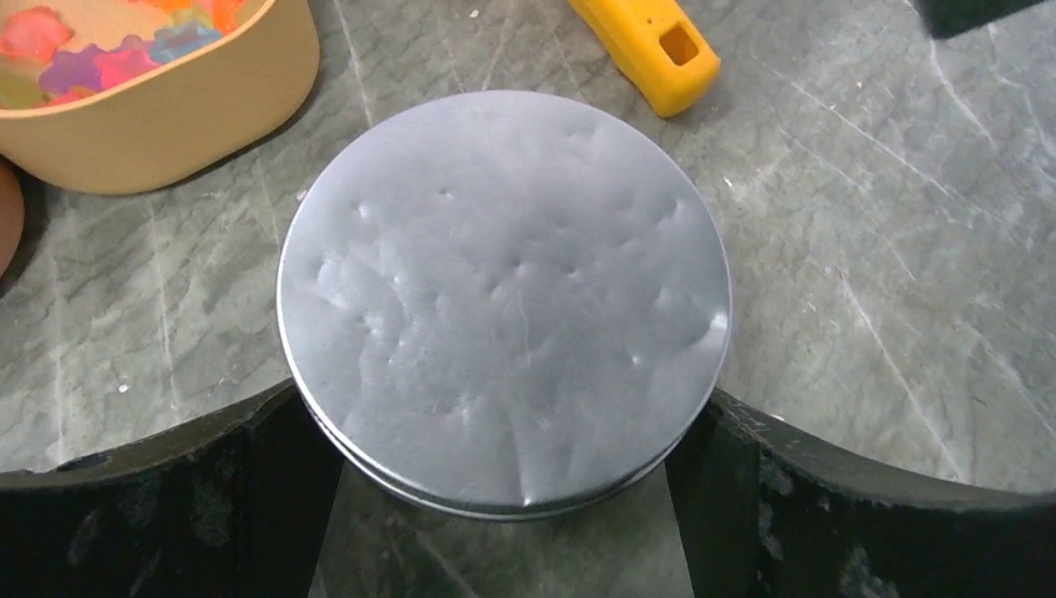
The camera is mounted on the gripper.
Edge to edge, the round metal lid spans 7.8 cm.
